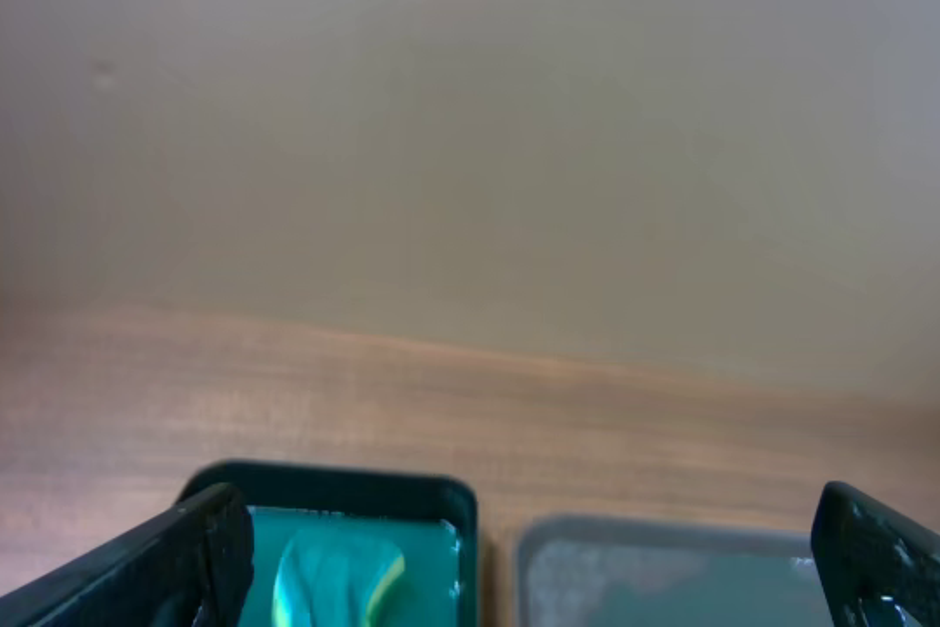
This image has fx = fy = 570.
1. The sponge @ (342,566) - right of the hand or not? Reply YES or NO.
NO
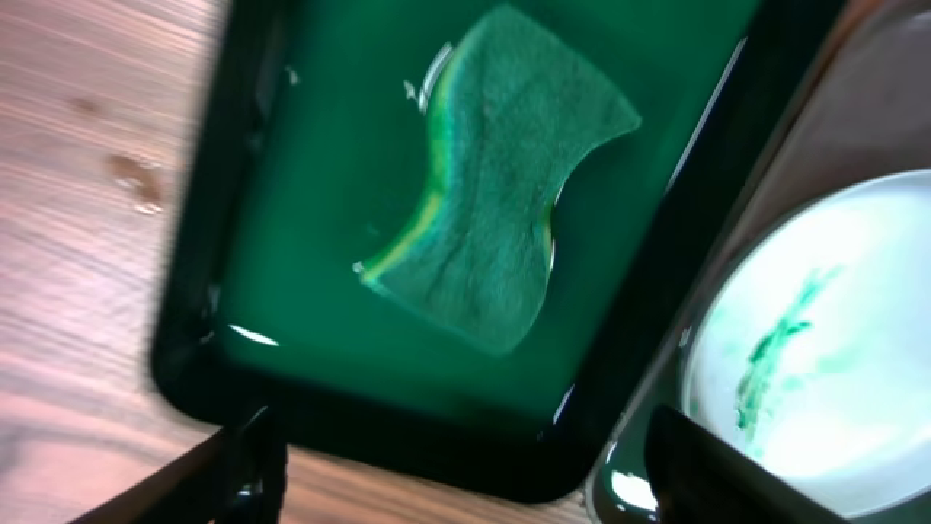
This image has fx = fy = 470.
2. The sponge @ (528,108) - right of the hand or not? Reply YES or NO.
YES
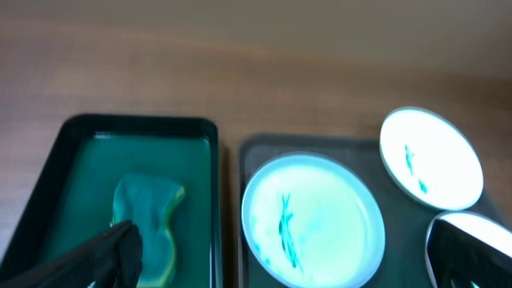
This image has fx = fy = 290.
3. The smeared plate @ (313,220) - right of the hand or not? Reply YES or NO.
YES
